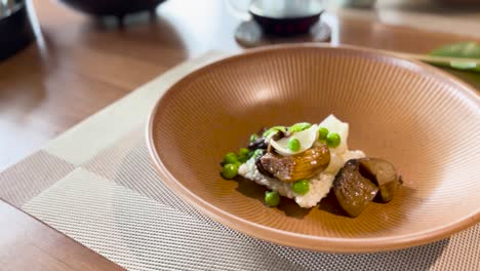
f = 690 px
[request] The length of the plated food located at (312, 166) is what?
[a] 64 millimetres
[b] 106 millimetres
[c] 173 millimetres
[reply] b
[request] Estimate the camera's range to the browned mushroom slice located at (295, 163).
[a] 413 millimetres
[b] 254 millimetres
[reply] a
